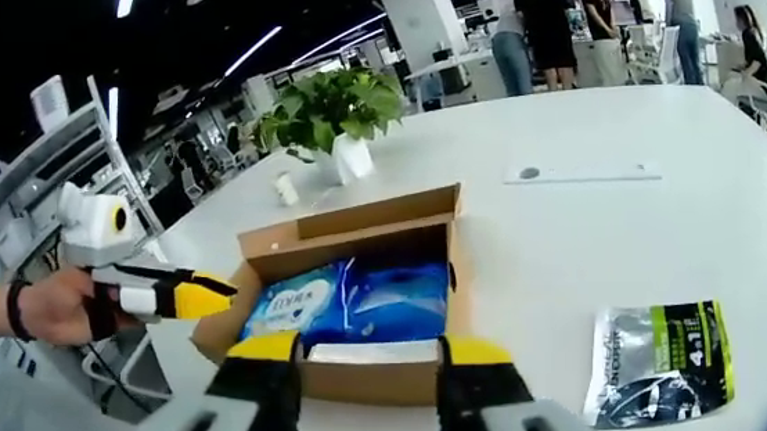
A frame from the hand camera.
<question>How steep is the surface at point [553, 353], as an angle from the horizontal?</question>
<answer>0°.</answer>
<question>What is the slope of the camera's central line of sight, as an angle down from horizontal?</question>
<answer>28°.</answer>
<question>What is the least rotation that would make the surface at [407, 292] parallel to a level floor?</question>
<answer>2°.</answer>
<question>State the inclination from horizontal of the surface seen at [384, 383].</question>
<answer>90°.</answer>
